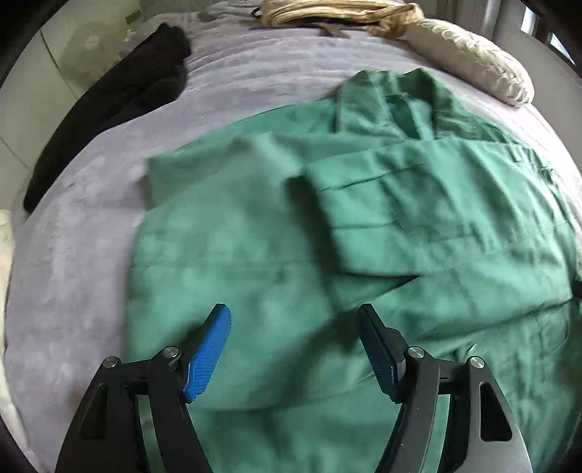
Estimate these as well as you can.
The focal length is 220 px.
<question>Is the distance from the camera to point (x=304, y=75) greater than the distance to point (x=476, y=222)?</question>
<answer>Yep</answer>
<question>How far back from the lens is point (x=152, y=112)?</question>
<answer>Around 21.7 cm</answer>
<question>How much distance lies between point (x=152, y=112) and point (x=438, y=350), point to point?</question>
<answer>Around 39.2 cm</answer>
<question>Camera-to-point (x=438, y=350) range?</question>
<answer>Around 11.3 cm</answer>
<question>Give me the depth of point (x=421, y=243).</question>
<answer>Around 13.9 cm</answer>
